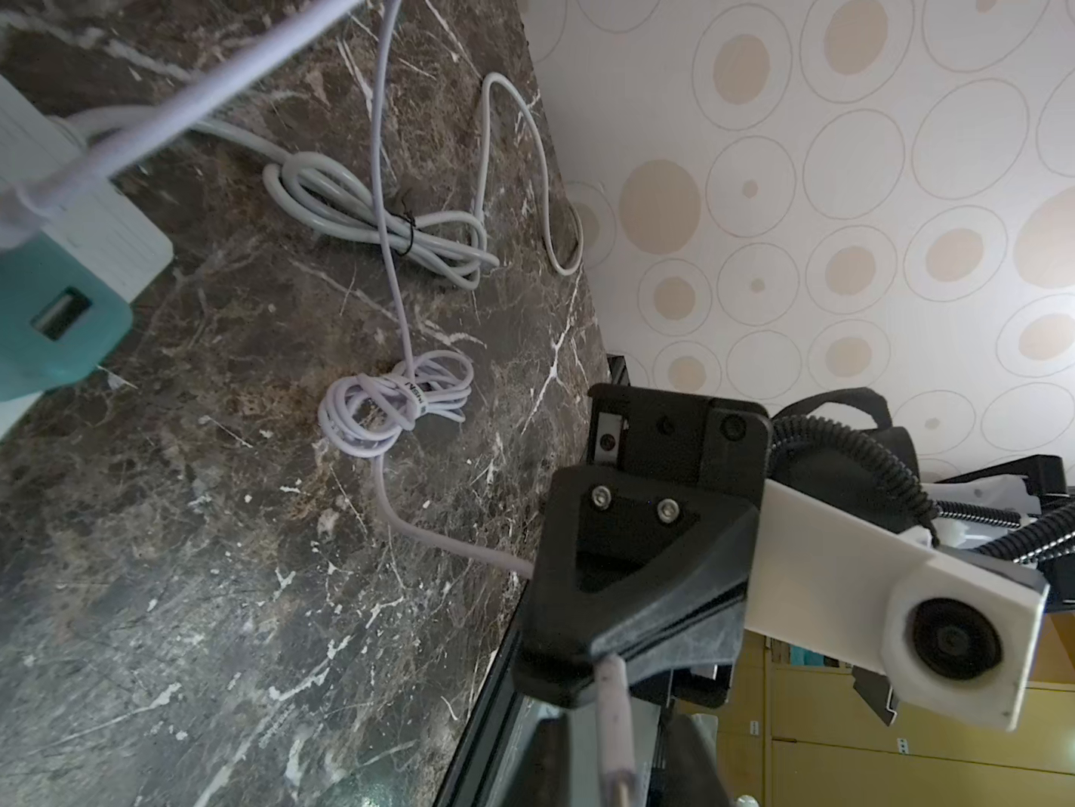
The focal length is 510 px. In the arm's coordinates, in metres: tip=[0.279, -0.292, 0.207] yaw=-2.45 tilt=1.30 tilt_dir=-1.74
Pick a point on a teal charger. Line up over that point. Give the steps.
Teal charger: at (32, 313)
Going straight down, the gripper lands at: (28, 672)
Gap right in the image ≈ -0.044 m
Gap up in the image ≈ 0.082 m
Image right, in the arm's axes = (cos(yaw), sin(yaw)) = (cos(-2.45), sin(-2.45)) = (-0.770, -0.638)
Image up, in the arm's axes = (-sin(yaw), cos(yaw)) = (0.638, -0.770)
Move = gap right × image right + gap up × image up = -0.044 × (-0.770, -0.638) + 0.082 × (0.638, -0.770) = (0.086, -0.035) m
Goal = tip + move = (0.279, -0.292) + (0.086, -0.035) = (0.365, -0.327) m
Length of the move = √(0.086² + (-0.035)²) = 0.093 m
Lined up before moving (within 0.02 m)? 0.093 ≥ 0.02, so no
